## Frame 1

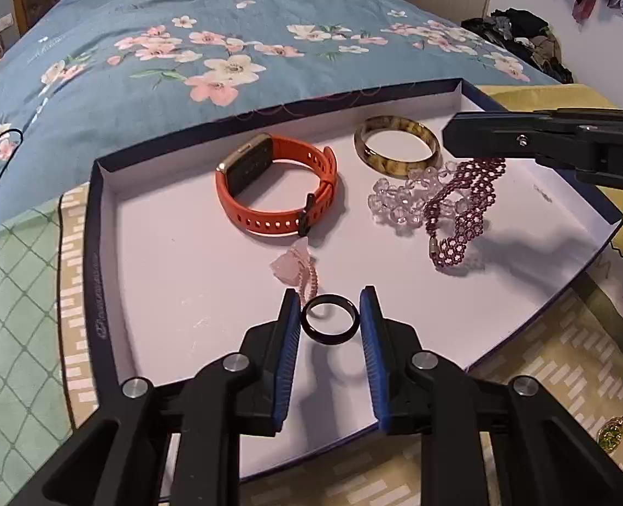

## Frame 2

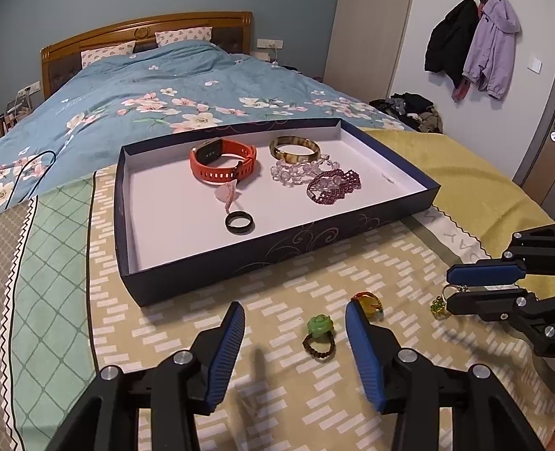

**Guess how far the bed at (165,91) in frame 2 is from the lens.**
29.3 inches

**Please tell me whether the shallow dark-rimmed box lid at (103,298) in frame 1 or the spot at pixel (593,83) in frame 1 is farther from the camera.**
The spot at pixel (593,83) in frame 1

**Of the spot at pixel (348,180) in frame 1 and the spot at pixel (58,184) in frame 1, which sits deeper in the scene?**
The spot at pixel (58,184) in frame 1

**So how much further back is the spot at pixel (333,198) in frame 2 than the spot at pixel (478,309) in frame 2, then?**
5.0 inches

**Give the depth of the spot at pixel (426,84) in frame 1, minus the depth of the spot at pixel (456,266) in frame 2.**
3.8 inches

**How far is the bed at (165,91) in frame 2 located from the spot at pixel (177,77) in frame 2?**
17.1 inches

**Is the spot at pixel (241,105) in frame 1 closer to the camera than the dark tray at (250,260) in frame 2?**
No

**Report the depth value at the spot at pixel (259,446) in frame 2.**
3.6 inches

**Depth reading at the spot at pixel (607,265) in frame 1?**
6.6 inches

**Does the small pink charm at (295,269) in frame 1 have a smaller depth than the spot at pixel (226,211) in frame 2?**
Yes

